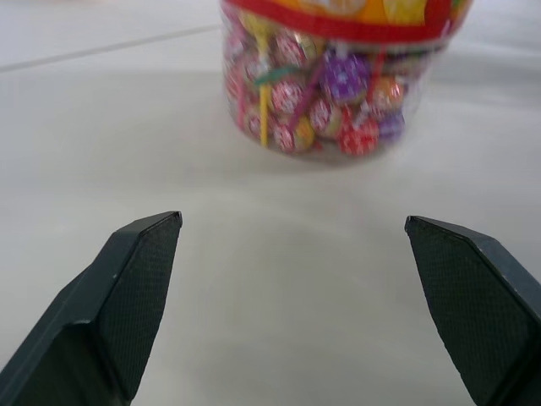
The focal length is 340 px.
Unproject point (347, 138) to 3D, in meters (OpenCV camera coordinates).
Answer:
(0.043, -0.037, 0.185)

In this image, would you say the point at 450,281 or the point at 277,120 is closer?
the point at 450,281

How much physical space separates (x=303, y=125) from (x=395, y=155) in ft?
0.207

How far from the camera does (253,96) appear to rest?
7.24 inches

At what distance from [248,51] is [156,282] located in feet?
0.435

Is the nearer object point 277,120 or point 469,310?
point 469,310

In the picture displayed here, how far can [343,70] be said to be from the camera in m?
0.155

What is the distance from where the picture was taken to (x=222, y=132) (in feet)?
0.683

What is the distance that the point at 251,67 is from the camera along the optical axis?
0.174m

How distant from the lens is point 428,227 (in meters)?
0.091

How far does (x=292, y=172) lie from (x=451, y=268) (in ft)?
0.389

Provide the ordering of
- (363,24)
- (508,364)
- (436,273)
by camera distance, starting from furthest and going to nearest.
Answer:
(363,24), (436,273), (508,364)

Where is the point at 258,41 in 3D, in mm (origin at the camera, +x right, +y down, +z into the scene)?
(-6, -79, 161)

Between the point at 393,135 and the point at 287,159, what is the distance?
6.5 centimetres

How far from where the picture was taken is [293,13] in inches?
5.58

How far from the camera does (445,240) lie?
82 millimetres

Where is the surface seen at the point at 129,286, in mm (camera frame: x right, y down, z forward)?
(-28, 16, 66)

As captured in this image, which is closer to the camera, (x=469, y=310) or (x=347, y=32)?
(x=469, y=310)

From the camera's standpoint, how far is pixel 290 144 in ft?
0.626

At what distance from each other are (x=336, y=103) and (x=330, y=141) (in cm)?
2.8

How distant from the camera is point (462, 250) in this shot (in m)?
0.074

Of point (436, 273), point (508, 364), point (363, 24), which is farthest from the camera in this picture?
point (363, 24)
